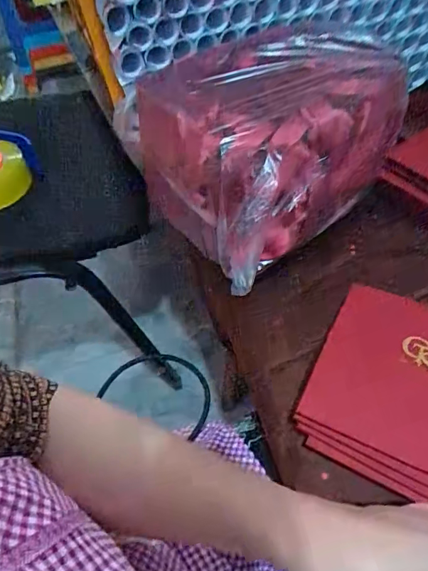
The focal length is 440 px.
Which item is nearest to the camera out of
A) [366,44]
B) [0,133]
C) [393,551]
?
[393,551]

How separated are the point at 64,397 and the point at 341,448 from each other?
20.6 cm

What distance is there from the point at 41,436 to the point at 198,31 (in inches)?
17.31

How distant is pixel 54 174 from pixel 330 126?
0.508 meters

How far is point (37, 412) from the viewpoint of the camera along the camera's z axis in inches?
11.28

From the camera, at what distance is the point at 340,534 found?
9.21 inches

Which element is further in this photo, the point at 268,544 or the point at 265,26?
the point at 265,26

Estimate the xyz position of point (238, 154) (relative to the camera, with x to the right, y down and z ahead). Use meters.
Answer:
(0.021, -0.109, 0.366)

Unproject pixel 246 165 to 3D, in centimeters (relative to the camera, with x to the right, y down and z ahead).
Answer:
(2.8, -10.0, 36.8)

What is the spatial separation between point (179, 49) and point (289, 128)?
215 millimetres

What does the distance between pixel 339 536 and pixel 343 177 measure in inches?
12.31

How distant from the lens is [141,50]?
0.479 m

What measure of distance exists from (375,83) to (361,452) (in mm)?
322

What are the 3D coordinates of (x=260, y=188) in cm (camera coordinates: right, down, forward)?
(3.8, -8.0, 36.3)

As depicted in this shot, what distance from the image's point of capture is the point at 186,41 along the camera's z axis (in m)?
0.491

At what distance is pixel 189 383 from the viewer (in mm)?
971

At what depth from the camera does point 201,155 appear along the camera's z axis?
1.305 feet

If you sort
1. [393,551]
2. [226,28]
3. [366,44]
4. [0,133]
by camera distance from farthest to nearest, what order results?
[0,133] → [226,28] → [366,44] → [393,551]

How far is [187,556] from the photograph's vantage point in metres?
0.350

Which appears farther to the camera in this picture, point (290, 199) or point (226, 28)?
point (226, 28)

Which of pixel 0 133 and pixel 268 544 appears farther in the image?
pixel 0 133

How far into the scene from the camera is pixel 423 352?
35.4 centimetres

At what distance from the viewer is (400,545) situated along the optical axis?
8.82 inches
